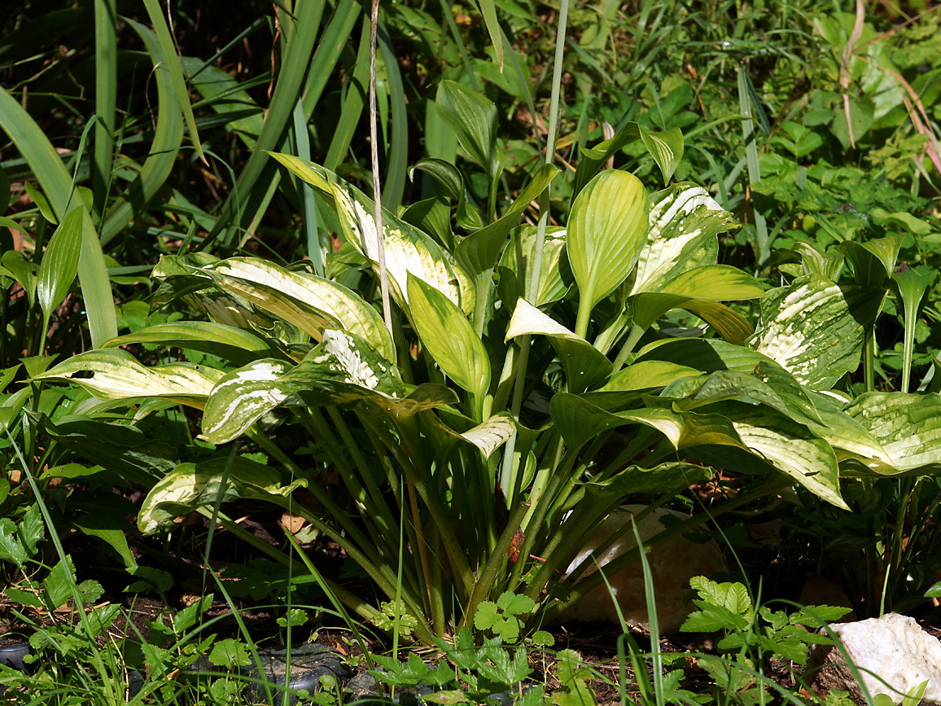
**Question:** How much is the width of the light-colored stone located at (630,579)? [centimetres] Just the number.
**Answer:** 11.1

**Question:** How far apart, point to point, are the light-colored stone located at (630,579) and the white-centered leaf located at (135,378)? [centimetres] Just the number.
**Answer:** 34.1

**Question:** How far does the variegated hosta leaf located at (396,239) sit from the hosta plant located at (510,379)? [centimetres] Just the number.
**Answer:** 10.8

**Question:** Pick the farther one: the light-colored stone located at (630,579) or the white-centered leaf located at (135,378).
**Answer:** light-colored stone

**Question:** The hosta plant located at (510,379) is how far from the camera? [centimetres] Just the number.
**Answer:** 67.3

